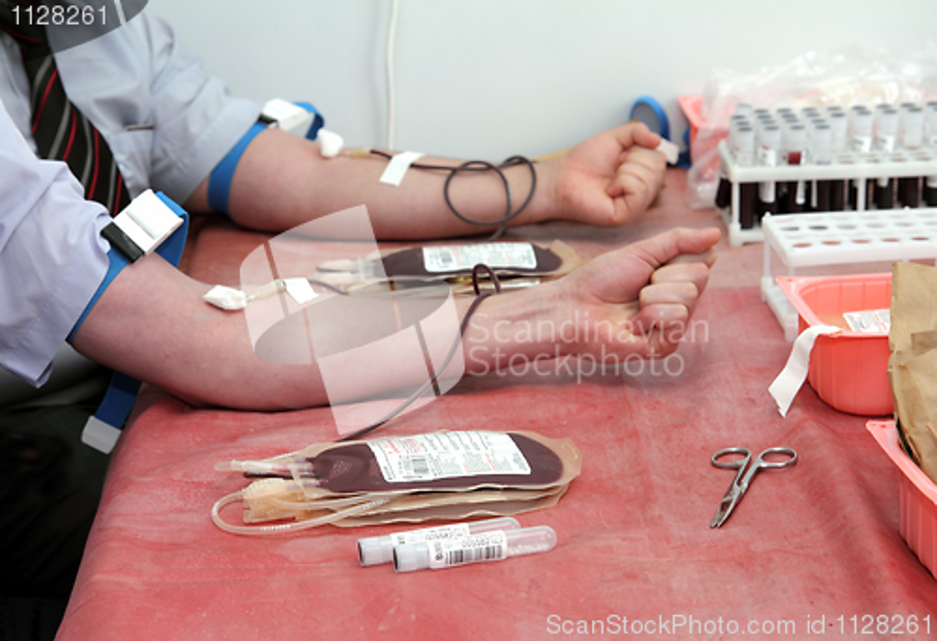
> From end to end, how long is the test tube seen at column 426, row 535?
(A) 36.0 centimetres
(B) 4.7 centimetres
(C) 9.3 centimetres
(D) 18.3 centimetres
C
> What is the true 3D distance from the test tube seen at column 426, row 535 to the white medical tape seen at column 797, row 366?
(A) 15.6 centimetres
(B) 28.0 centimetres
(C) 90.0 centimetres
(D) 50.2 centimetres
B
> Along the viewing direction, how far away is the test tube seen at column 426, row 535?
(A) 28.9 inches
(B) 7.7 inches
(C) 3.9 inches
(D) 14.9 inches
A
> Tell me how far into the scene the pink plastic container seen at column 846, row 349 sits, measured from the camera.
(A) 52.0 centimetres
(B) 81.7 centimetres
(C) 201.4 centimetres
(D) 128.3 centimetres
B
